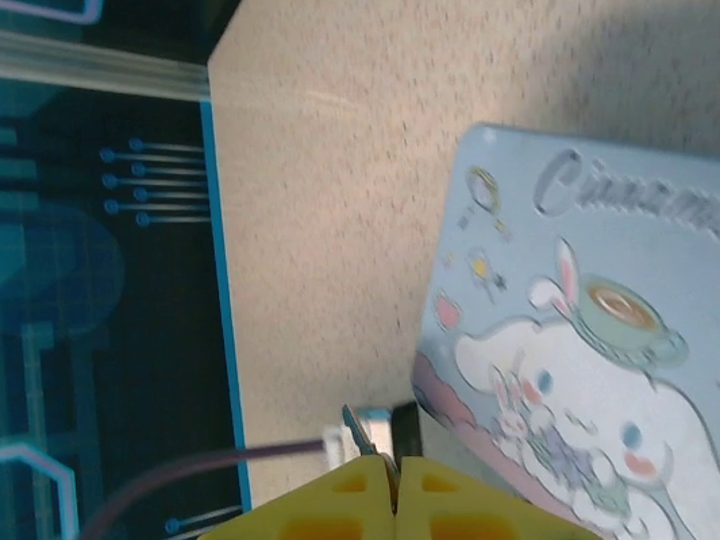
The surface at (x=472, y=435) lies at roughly 8.5in from the camera.
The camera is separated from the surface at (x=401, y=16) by 14.7in.
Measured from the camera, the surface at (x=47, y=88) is 28.9in away.
